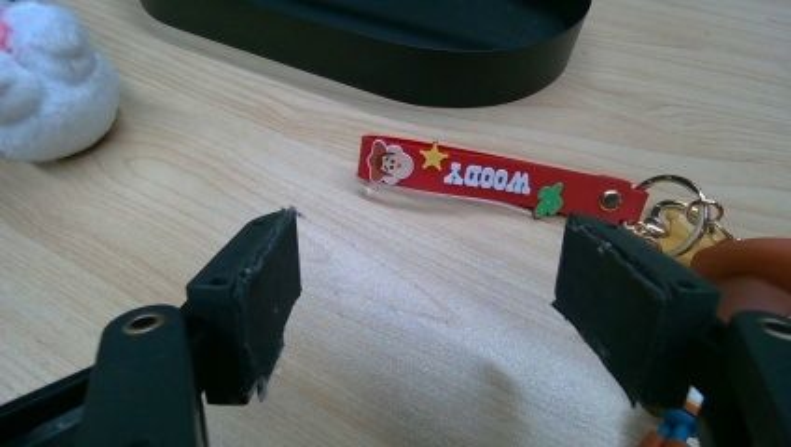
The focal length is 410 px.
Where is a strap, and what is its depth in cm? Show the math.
Position in the image: (416, 164)
Endpoints: (361, 155), (641, 210)
Apparent span = √((641 − 361)² + (210 − 155)²) = 285 px
True span ≈ 10.7 cm
Depth = focal length × true span / apparent span = 410 × 10.7 / 285 = 15.4 cm
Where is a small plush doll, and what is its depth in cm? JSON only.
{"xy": [58, 79], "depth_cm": 14.9}
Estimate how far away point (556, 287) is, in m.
0.100
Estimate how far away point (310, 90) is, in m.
0.205
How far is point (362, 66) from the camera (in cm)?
19.5
